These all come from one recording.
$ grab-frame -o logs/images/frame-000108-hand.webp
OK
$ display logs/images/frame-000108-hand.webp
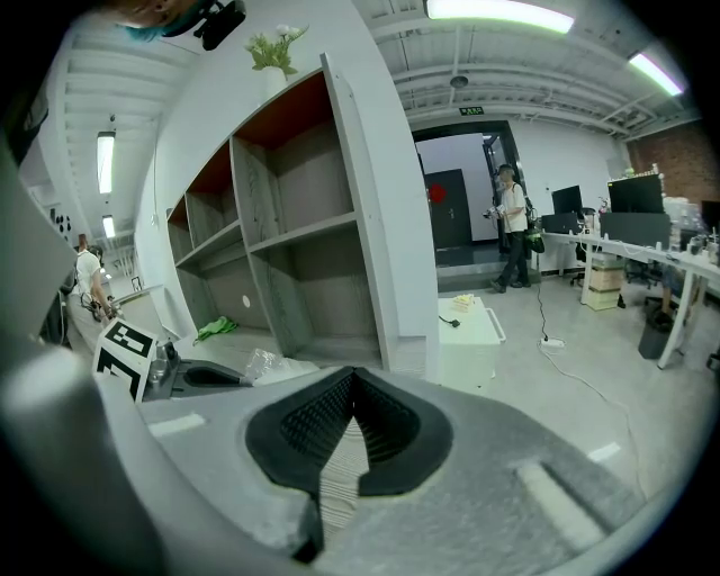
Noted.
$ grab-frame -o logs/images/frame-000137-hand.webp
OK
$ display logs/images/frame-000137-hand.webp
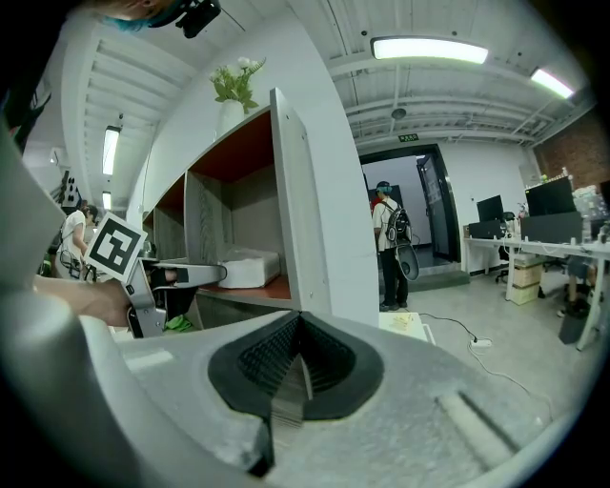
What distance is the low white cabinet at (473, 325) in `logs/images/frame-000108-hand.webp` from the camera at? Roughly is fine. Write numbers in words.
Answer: Six hundred forty-four millimetres.
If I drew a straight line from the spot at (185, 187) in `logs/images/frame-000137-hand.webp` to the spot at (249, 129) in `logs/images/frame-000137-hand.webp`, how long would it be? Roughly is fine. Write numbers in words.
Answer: One hundred ninety-seven millimetres.
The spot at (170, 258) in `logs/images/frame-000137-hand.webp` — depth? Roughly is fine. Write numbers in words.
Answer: Four hundred twenty-two millimetres.
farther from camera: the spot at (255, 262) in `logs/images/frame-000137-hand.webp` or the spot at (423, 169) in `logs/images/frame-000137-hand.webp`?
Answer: The spot at (423, 169) in `logs/images/frame-000137-hand.webp`.
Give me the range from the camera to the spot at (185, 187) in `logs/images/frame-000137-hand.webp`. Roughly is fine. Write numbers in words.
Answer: Two hundred fifty-seven millimetres.
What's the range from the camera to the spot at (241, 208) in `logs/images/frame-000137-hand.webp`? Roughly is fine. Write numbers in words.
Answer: Three hundred fifty-eight millimetres.
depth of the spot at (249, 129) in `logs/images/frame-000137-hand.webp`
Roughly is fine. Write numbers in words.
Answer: One hundred ninety-two millimetres.
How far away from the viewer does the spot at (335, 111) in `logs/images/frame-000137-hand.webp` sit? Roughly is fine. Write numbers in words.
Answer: Two hundred fifty-two millimetres.
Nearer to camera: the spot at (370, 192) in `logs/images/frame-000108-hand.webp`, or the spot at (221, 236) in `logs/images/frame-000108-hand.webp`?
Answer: The spot at (370, 192) in `logs/images/frame-000108-hand.webp`.
